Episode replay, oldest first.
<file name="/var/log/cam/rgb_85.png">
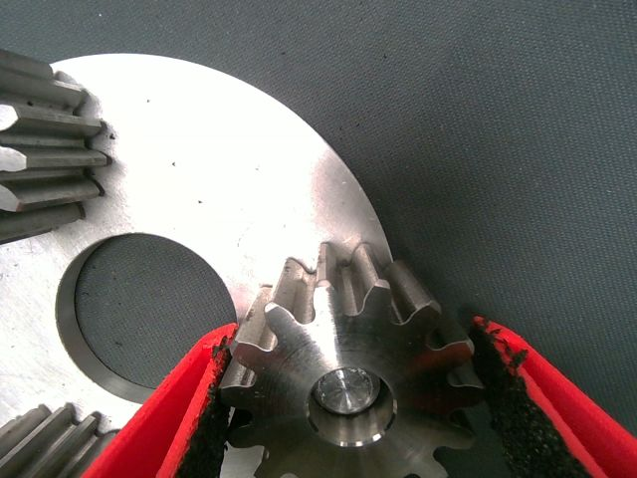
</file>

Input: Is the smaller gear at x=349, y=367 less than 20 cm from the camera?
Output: yes
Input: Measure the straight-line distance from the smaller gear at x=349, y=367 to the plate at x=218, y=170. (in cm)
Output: 5.5
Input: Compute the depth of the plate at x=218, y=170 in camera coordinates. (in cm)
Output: 9.4
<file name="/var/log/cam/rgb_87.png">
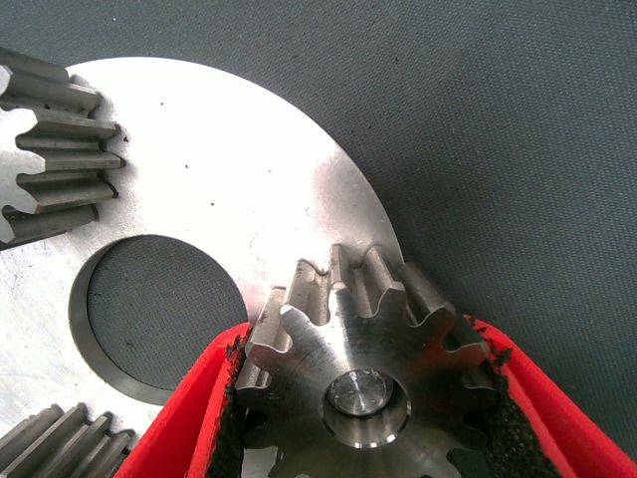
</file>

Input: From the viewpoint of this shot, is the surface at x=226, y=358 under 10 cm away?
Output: yes
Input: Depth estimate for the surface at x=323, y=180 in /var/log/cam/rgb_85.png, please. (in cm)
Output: 9.3
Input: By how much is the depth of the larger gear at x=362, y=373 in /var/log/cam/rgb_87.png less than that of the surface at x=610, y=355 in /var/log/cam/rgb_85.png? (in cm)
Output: 3.5
